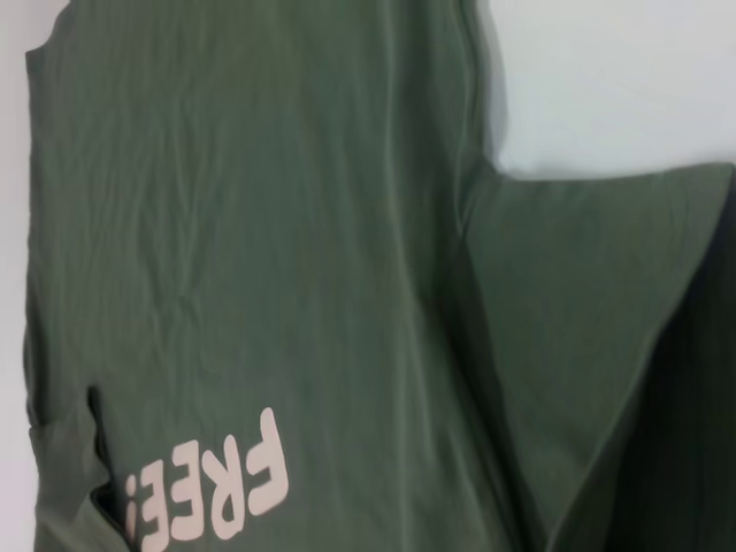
depth difference (pixel column 41, row 482 farther than pixel column 542, row 113):
0.284 m
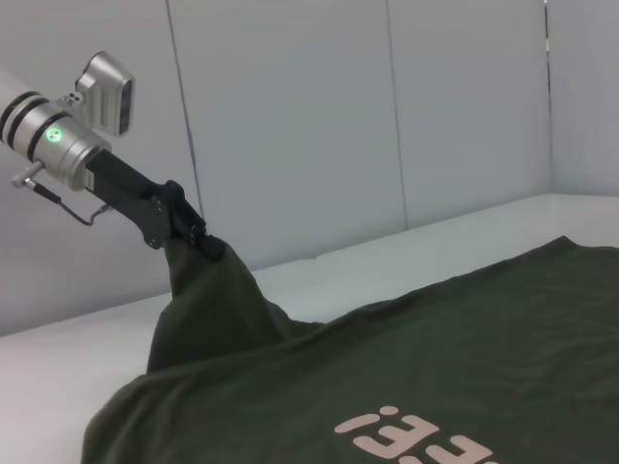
depth difference (pixel column 141, row 27 farther than pixel column 431, row 425):
0.419 m
